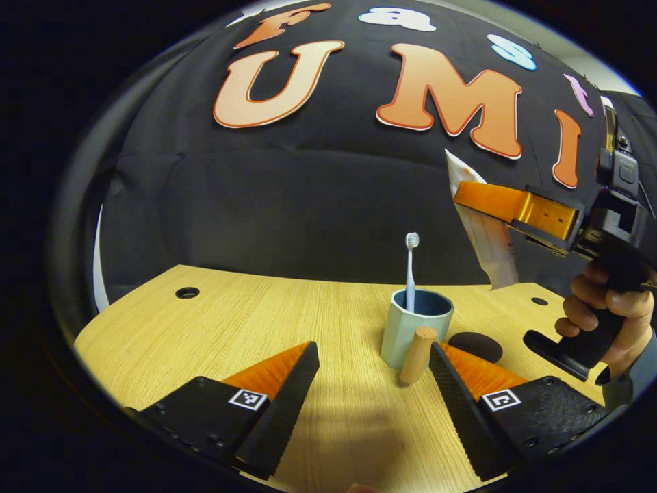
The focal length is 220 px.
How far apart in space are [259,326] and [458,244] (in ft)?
1.60

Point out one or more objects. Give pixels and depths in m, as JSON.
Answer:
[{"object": "coaster", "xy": [476, 346], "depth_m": 0.273}, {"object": "cup", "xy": [410, 325], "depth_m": 0.222}]

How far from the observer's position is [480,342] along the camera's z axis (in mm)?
281

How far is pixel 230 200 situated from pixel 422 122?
0.46 metres

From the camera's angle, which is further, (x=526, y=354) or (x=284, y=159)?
(x=284, y=159)

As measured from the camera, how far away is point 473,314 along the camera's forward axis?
0.38m

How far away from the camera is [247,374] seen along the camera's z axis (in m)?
0.09

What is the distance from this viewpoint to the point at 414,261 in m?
0.49

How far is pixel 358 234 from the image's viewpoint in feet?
1.56

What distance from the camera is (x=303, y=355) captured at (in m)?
0.12

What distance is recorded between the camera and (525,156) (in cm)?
35.2

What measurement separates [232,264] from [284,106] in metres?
0.43

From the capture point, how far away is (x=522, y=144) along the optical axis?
1.113ft

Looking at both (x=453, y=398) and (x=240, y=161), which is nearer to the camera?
(x=453, y=398)

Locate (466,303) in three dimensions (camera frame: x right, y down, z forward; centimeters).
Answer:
(32.2, 15.7, 42.8)

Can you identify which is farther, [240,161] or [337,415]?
[240,161]

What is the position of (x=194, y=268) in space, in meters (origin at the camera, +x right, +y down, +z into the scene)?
(-0.368, 0.064, 0.513)

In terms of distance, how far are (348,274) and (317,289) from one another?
82 mm
